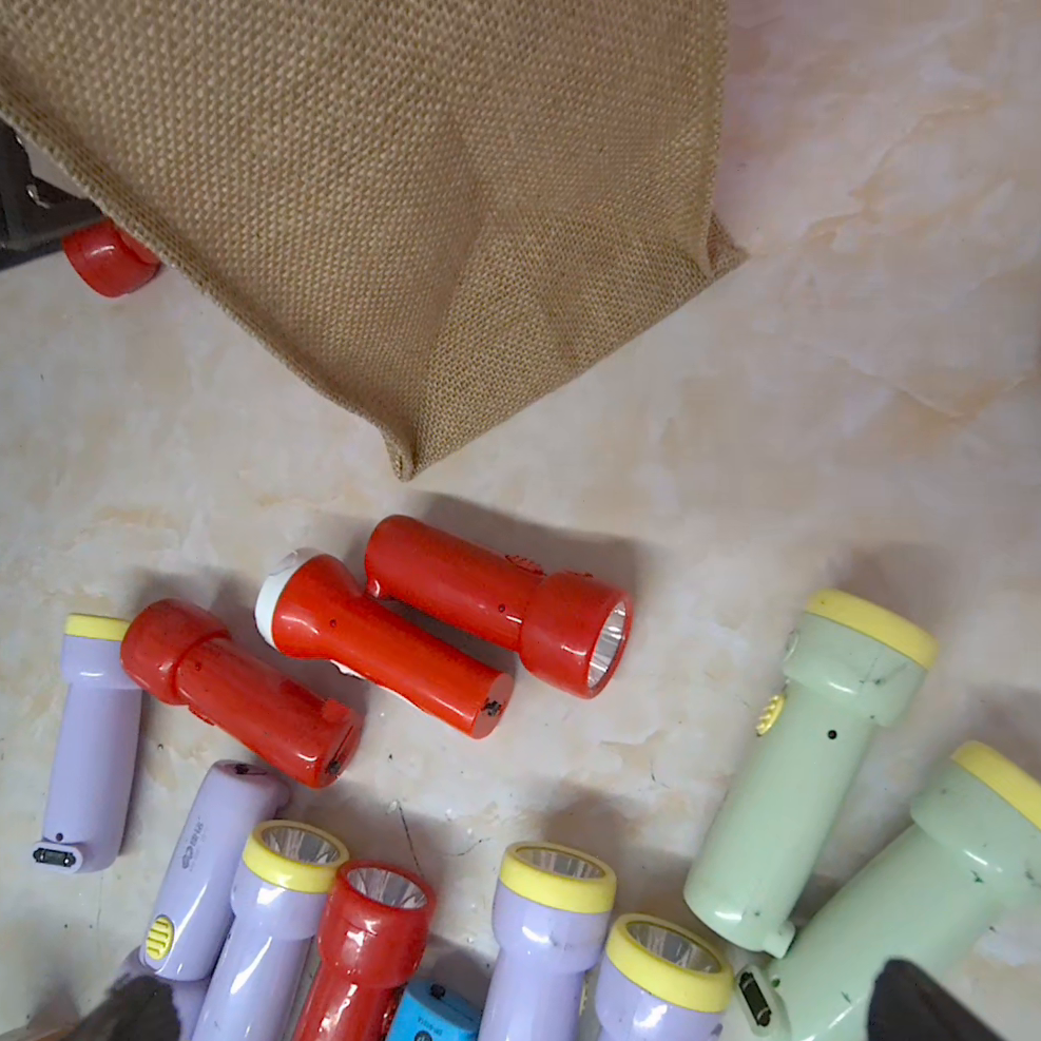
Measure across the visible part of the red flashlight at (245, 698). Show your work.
True size ≈ 12.5 cm
Opposite edges: (133, 622), (344, 765)
Size in the image = √((344 - 133)² + (765 - 622)²) = 255 px
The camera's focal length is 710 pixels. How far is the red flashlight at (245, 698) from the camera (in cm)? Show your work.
Distance from the camera = focal length · true size / size in the image = 710 · 12.5 / 255 = 34.8 cm
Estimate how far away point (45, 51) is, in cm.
16.4
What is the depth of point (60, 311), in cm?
47.0
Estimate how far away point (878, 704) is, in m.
0.244
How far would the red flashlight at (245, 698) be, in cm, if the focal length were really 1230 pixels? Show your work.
Distance from the camera = focal length · true size / size in the image = 1230 · 12.5 / 255 = 60.3 cm
